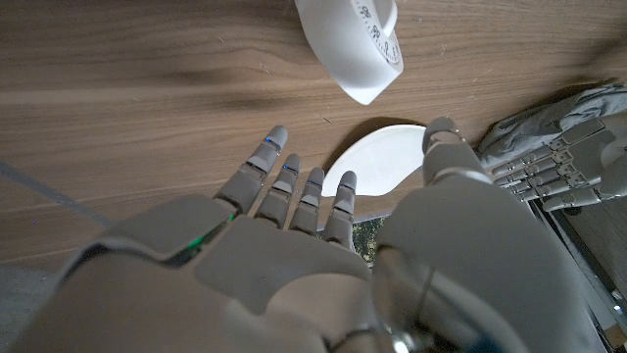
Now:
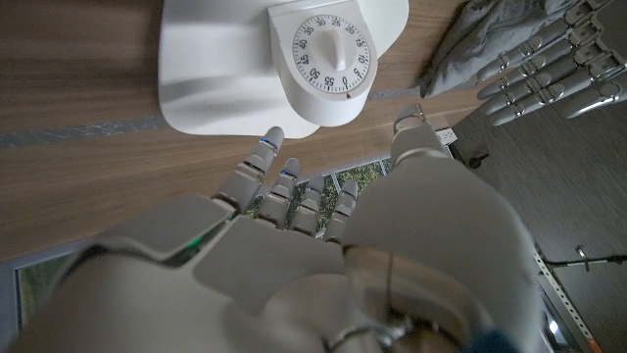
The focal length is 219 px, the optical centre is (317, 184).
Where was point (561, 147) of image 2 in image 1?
out of view
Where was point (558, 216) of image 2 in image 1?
out of view
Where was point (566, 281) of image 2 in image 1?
out of view
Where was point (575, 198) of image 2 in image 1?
out of view
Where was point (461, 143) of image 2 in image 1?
hidden
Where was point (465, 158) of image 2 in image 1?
hidden
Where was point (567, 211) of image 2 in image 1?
out of view
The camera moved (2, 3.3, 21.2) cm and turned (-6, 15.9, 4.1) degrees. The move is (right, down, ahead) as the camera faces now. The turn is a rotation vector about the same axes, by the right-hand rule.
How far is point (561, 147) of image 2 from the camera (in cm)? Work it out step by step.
Same point in image 1: out of view, so can't triangulate
Depth ~ 162.8 cm
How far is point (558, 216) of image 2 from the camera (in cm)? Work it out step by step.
Same point in image 1: out of view, so can't triangulate
Depth ~ 168.0 cm
